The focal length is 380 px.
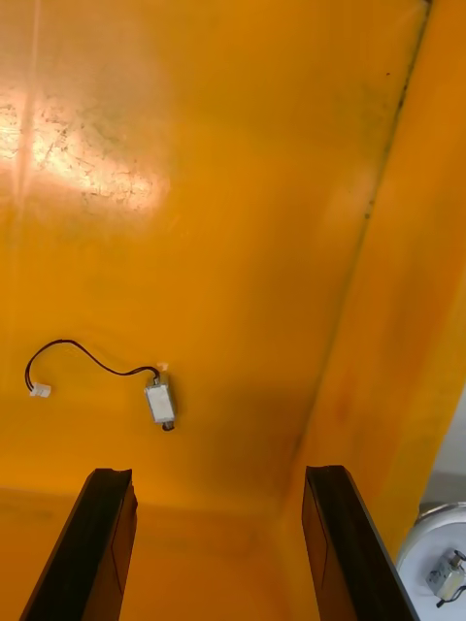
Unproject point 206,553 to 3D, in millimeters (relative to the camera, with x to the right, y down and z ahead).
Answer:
(-9, 126, 189)

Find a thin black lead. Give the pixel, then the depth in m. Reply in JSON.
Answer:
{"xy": [92, 358], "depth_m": 0.180}

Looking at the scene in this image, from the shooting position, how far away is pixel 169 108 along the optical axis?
15.7cm

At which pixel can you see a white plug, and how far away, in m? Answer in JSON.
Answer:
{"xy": [40, 390], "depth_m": 0.182}

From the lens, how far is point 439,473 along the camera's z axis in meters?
0.21

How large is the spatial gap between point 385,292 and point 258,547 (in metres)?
0.15

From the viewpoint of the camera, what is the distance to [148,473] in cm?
20.0

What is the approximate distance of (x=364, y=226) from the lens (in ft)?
0.58

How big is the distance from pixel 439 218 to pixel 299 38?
9.4 centimetres

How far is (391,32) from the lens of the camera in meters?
0.16

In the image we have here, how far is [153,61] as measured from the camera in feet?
0.50

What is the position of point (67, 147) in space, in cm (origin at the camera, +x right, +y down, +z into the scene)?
(-6.5, -6.4, 15.8)

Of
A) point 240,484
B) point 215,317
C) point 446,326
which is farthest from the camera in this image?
point 240,484

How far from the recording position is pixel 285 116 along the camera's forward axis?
0.530 feet

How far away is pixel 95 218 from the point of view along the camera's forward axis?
0.17 meters

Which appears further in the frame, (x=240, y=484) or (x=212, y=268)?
(x=240, y=484)

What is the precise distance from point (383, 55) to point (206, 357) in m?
0.15

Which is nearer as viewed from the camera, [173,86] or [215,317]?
[173,86]

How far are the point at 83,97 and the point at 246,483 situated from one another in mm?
202
